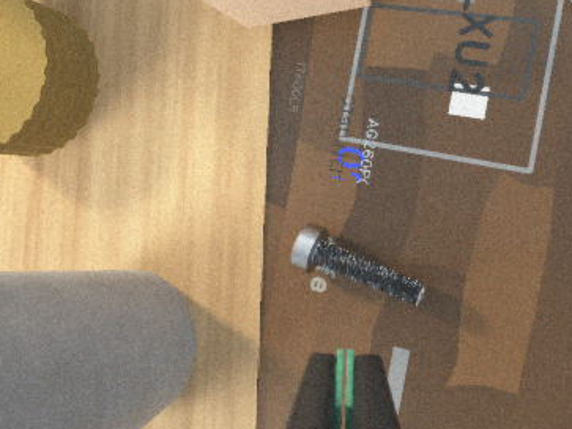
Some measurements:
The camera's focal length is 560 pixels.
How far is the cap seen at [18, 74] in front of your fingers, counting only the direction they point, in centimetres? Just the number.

10

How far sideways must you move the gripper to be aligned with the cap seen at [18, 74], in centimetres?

12 left

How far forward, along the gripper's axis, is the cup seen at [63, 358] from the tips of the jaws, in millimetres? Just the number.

12

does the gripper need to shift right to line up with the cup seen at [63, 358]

no

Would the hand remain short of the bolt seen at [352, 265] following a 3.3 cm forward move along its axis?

yes

